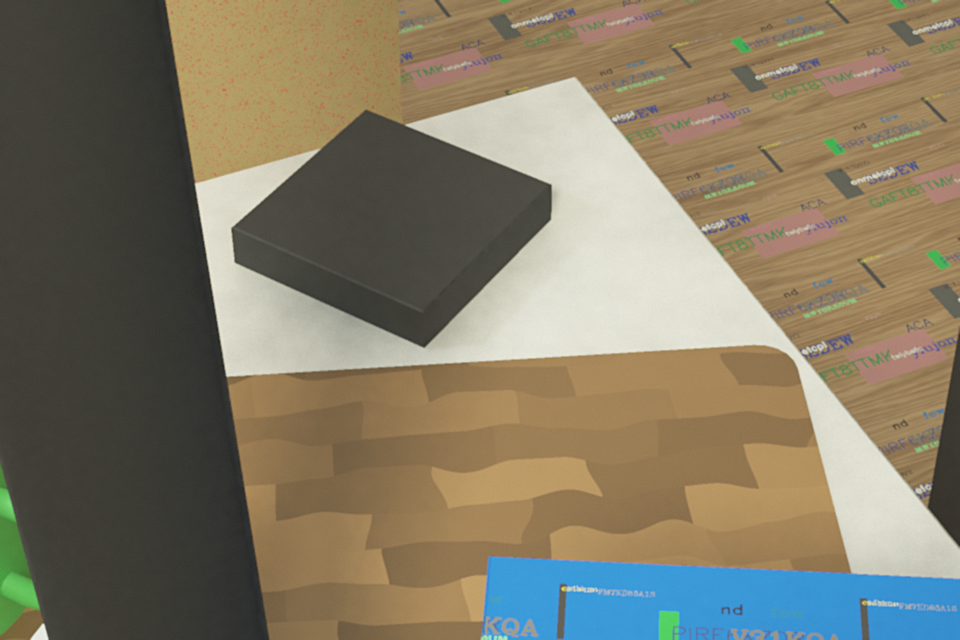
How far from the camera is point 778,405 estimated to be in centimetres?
95.5

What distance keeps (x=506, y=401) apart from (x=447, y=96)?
1.667 meters

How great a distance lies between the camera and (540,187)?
1.028 meters

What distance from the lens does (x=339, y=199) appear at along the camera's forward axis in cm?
102.3

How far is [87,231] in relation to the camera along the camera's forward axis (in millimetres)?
513

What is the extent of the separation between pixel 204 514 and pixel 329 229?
426mm

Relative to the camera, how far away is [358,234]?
1.005 metres

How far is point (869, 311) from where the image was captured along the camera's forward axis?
2.332m

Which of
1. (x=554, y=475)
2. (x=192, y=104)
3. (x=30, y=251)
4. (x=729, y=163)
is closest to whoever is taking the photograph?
(x=30, y=251)

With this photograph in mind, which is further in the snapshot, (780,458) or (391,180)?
(391,180)

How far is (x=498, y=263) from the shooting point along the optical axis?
1.013m

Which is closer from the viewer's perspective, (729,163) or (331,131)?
(331,131)

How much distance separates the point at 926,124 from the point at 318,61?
1.312 metres

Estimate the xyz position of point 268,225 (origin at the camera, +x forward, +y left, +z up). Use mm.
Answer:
(1010, 91, 41)

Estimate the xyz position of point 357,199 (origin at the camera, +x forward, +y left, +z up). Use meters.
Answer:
(1.023, 0.054, 0.053)

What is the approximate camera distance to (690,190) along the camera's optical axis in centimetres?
247.5

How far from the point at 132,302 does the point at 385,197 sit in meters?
0.495

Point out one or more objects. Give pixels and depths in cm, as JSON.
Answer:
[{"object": "box", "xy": [393, 226], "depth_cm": 100.9}]
